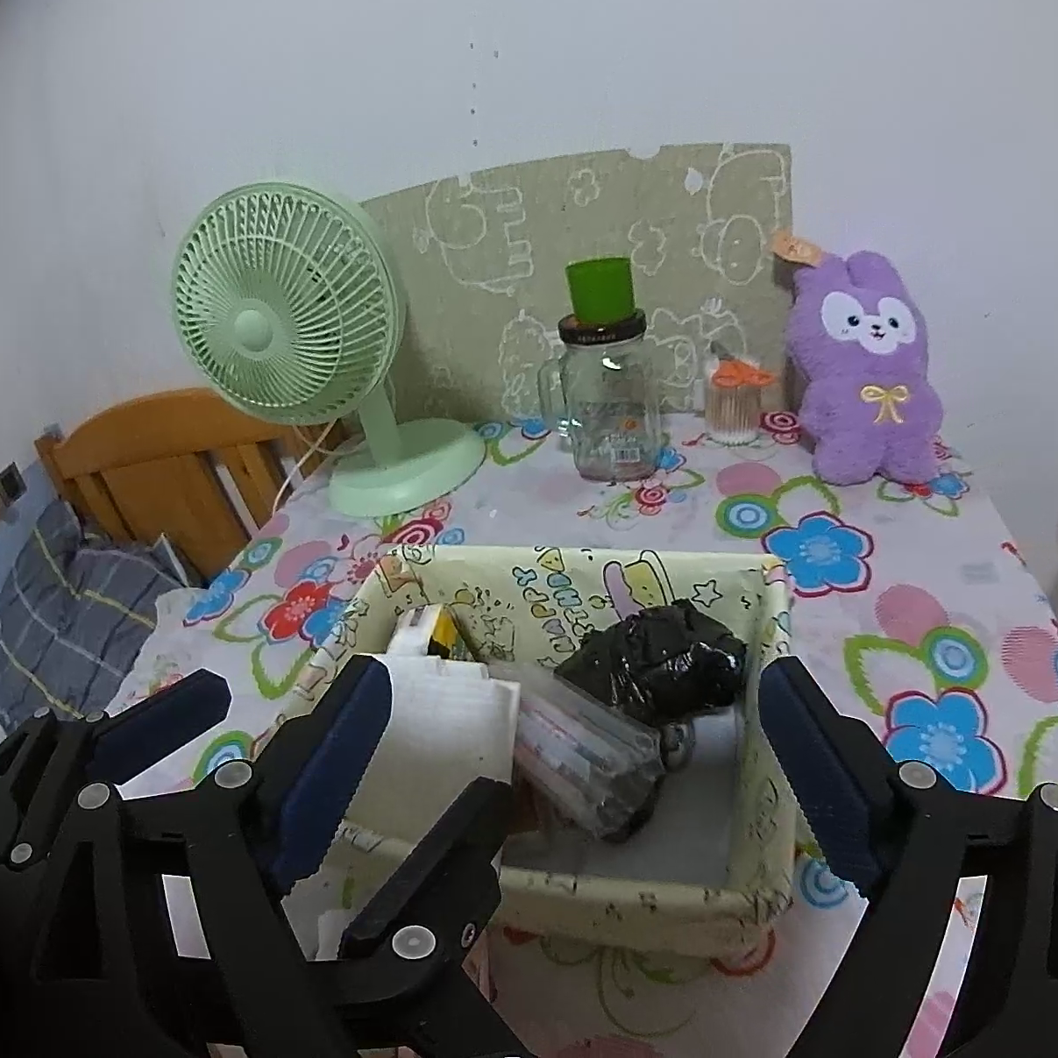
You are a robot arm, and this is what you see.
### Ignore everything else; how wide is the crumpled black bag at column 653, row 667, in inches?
2.0 inches

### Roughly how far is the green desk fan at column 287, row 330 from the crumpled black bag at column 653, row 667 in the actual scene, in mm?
340 millimetres

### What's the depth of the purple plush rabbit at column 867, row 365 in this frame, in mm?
387 millimetres

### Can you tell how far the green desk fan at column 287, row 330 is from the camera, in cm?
34.2 centimetres

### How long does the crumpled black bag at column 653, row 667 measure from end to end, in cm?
7.2 centimetres

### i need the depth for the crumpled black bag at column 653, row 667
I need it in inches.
8.6 inches

